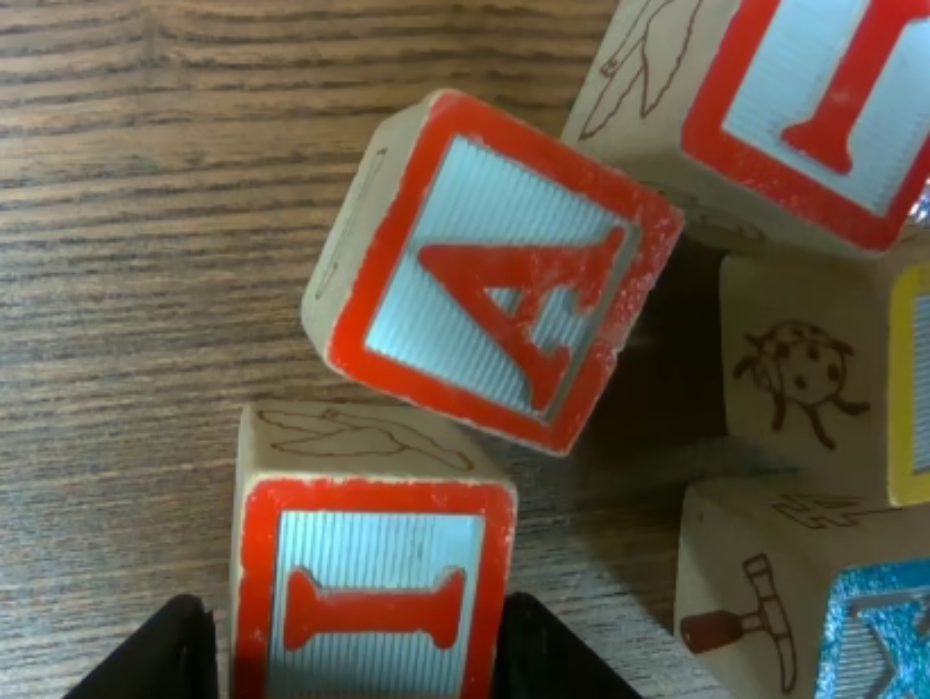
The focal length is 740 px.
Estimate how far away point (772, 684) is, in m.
0.10
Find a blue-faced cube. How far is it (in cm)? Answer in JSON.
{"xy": [849, 598], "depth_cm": 9.0}
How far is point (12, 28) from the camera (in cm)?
8.9
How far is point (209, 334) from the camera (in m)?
0.10
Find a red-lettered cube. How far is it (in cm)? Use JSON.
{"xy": [783, 80], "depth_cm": 7.4}
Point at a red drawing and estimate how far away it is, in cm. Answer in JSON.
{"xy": [325, 611], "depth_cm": 8.0}
